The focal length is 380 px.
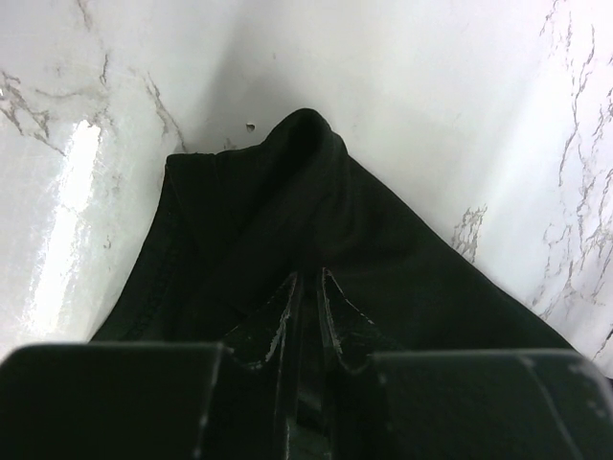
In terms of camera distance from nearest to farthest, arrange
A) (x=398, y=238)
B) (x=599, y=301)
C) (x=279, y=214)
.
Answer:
(x=279, y=214)
(x=398, y=238)
(x=599, y=301)

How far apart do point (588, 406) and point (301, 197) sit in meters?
0.113

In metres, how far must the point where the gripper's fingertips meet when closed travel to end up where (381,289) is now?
0.036

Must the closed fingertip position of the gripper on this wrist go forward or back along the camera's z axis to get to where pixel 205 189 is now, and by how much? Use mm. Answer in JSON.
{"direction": "back", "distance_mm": 21}

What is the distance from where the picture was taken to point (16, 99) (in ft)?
0.345

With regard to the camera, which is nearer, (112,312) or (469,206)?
(112,312)

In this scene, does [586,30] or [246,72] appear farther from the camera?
[586,30]

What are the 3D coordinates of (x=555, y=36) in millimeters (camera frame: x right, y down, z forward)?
(102, -82, 156)

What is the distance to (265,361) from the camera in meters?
0.068

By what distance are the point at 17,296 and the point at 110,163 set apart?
0.054 metres

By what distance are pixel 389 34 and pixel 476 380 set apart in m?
0.132

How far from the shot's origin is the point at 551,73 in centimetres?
16.1

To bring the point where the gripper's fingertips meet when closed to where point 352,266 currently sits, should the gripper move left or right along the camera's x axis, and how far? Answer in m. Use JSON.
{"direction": "right", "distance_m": 0.019}

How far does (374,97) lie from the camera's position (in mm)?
139

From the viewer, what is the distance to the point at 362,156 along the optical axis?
0.477 ft

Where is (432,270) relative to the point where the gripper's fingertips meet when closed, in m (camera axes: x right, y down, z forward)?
(0.057, -0.001, 0.022)

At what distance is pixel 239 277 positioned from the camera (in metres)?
0.141

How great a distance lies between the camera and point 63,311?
0.128 metres

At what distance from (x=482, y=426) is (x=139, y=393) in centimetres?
2.8

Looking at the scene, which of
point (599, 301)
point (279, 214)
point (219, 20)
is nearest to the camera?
point (219, 20)

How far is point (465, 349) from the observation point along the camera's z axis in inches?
7.66

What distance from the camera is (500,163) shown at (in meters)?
0.168

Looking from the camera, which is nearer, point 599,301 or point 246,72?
point 246,72

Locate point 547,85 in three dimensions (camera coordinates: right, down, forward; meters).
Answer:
(0.103, -0.064, 0.163)

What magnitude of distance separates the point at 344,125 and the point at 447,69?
0.156 feet

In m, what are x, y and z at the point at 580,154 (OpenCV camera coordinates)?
(0.132, -0.038, 0.183)

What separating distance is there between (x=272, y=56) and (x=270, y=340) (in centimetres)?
9.2
